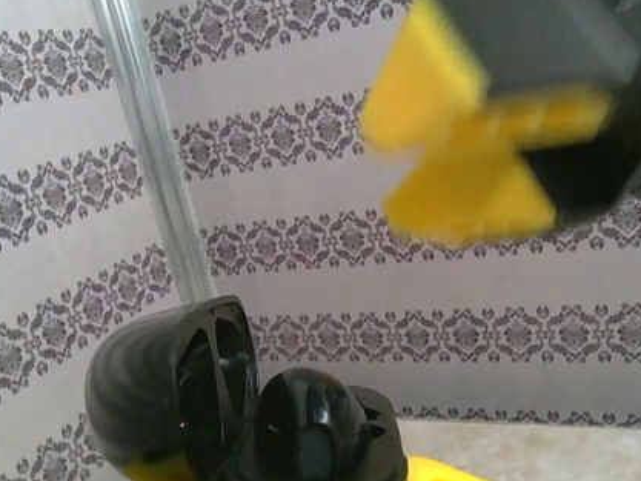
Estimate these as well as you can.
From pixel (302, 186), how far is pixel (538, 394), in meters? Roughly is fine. 0.37 m
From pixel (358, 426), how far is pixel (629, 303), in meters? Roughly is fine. 0.64 m
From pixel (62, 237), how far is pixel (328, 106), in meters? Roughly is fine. 0.33 m
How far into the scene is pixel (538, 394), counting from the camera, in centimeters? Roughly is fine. 70 cm
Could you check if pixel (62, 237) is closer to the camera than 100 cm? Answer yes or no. yes
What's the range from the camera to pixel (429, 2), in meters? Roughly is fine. 0.16 m
